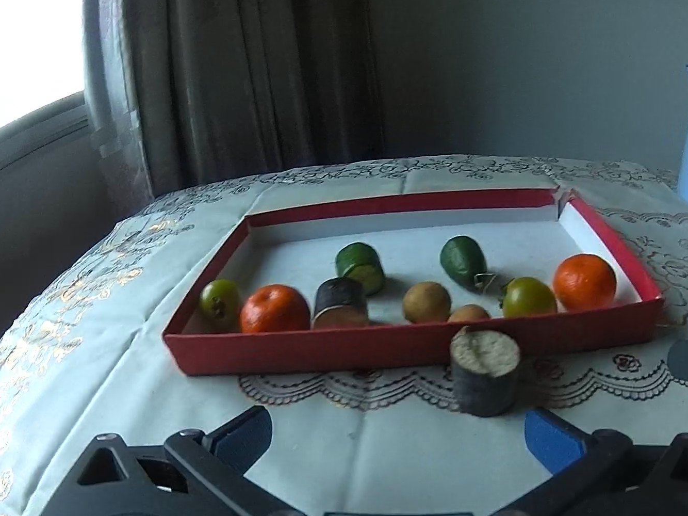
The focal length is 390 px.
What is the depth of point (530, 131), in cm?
104.4
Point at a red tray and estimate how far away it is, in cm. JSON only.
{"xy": [436, 215], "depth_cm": 36.1}
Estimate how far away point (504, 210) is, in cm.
35.8
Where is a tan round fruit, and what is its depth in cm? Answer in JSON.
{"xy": [428, 302], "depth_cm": 23.4}
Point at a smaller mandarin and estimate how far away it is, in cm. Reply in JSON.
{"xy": [585, 278], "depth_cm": 22.6}
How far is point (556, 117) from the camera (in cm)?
98.0
